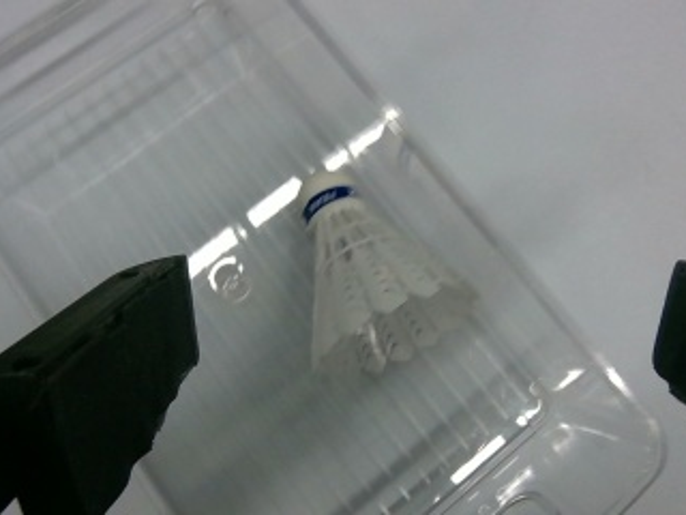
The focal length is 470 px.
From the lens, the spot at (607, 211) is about 200 mm away.
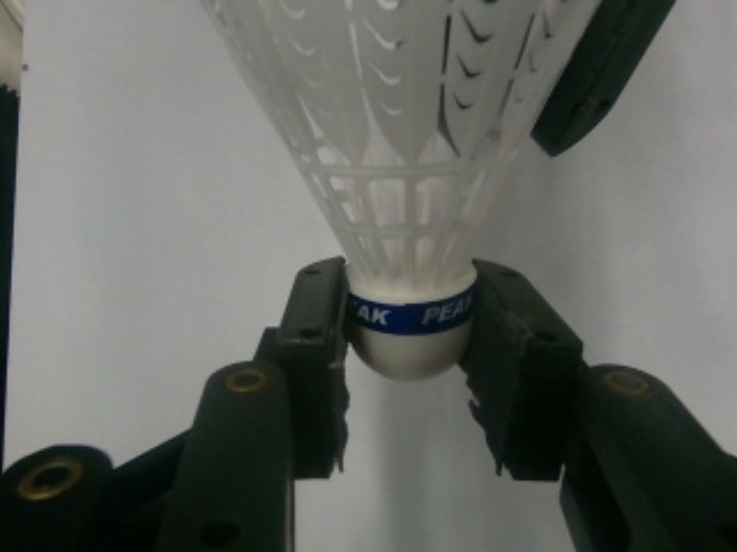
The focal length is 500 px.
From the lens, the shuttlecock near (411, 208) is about 70 mm away.
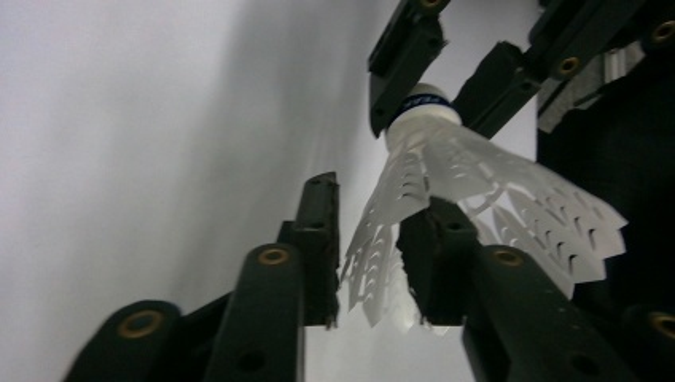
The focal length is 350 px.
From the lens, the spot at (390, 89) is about 107 mm away.
